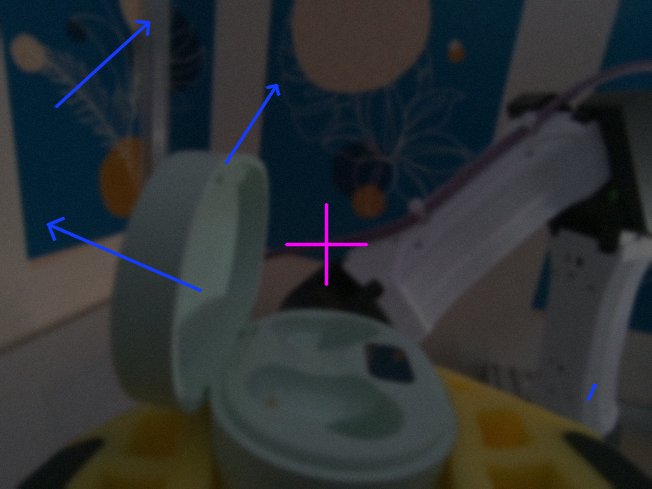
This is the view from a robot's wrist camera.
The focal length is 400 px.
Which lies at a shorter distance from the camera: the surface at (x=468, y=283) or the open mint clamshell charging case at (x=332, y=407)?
the open mint clamshell charging case at (x=332, y=407)
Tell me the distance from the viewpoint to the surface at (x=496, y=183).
24.8 cm
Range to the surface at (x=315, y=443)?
6.3 cm
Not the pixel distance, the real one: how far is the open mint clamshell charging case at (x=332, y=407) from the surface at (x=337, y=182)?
68.5 cm
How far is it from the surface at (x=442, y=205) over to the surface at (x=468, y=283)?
5.2 cm
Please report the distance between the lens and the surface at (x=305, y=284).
26.8 cm
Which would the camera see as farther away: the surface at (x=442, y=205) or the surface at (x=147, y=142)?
the surface at (x=147, y=142)
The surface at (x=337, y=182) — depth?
74.8 cm
